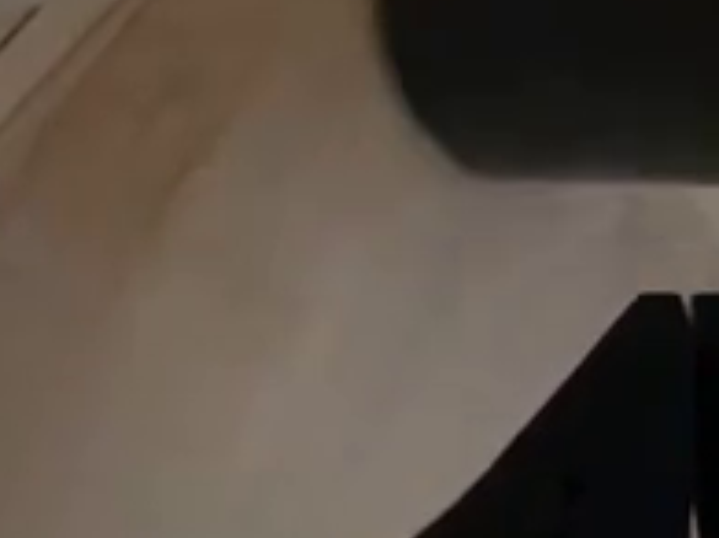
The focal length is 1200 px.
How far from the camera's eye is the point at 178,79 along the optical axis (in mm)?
164

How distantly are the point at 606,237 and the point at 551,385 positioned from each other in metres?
0.030

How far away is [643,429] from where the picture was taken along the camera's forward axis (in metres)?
0.074

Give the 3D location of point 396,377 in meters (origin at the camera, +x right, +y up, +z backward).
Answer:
(0.006, -0.016, -0.186)

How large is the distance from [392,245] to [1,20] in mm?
65

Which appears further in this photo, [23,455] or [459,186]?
[459,186]

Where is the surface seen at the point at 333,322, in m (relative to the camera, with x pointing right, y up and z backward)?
(-0.003, -0.008, -0.179)

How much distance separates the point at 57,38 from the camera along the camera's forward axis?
15.4cm

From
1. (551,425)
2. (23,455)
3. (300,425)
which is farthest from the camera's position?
(300,425)

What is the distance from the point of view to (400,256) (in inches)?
7.34

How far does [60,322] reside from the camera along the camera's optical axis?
15.5cm

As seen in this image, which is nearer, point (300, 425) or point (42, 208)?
point (42, 208)

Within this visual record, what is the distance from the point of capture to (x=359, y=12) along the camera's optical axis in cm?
18.2

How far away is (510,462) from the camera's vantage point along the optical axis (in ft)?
0.235

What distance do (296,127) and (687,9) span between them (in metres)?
0.065

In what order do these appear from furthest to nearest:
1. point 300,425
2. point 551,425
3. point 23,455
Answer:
point 300,425 → point 23,455 → point 551,425

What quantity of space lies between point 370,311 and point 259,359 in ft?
0.065

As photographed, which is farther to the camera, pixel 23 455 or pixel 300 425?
pixel 300 425

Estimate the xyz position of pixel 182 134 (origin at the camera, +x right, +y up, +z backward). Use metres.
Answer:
(-0.023, 0.018, -0.164)

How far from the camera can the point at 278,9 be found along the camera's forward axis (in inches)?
6.83

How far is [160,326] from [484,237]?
0.058 metres

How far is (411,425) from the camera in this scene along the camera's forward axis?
187 mm

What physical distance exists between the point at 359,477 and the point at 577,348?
0.050 m
